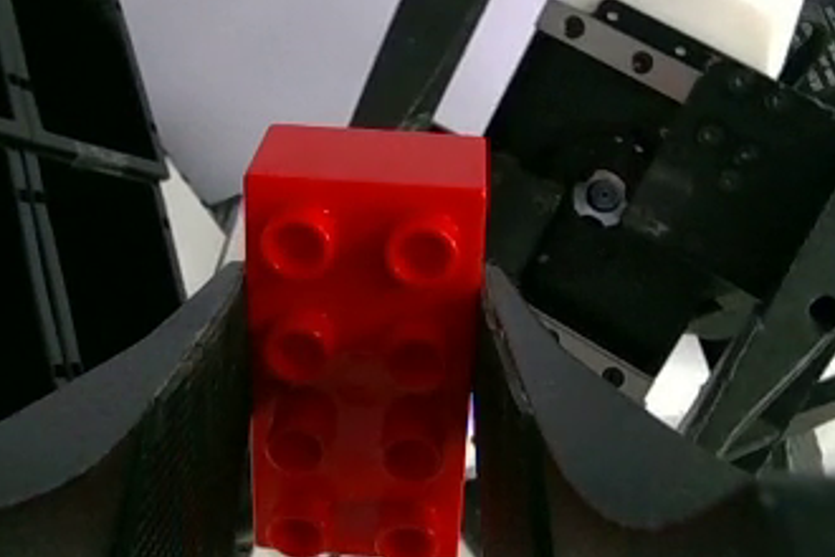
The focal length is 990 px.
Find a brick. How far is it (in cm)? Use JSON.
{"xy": [368, 337], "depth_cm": 13.4}
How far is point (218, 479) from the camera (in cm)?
11.3
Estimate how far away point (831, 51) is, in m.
0.295
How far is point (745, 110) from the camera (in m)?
0.233
